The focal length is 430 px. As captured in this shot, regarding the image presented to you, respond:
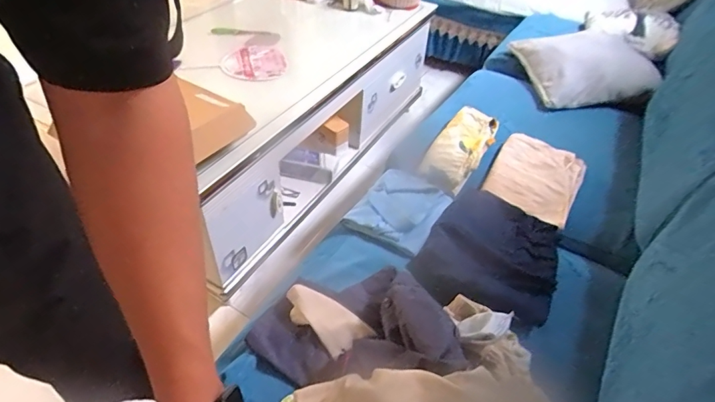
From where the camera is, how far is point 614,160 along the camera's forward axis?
3.972 ft

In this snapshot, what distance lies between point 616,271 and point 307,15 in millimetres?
1678

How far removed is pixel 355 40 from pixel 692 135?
1264mm

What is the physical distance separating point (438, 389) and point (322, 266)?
37.6 cm

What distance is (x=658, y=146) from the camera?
1.188 meters

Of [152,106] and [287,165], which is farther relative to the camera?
[287,165]

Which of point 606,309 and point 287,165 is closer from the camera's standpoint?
point 606,309

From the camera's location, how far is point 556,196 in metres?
1.065

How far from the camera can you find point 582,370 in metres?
0.842

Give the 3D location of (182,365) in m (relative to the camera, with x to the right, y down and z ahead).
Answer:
(-0.125, 0.118, 0.309)

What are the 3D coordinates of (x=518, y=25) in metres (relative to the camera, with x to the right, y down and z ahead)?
(0.787, -0.855, 2.104)

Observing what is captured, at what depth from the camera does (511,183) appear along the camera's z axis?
1102 millimetres

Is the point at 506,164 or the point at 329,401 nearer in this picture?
the point at 329,401

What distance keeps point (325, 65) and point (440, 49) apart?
2.251 feet

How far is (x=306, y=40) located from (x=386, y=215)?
4.717 feet

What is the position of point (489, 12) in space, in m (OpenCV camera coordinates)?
(0.663, -0.943, 2.165)

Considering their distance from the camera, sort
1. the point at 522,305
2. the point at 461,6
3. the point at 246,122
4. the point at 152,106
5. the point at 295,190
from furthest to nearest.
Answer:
the point at 461,6, the point at 295,190, the point at 246,122, the point at 522,305, the point at 152,106

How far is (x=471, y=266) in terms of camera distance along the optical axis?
872 mm

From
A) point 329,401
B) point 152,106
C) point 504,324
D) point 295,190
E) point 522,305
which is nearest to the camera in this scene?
point 152,106

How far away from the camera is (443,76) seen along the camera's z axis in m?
2.363

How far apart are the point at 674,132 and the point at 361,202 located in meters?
0.887

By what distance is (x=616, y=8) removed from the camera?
1.878 meters

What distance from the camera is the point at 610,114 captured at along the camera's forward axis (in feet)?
4.546
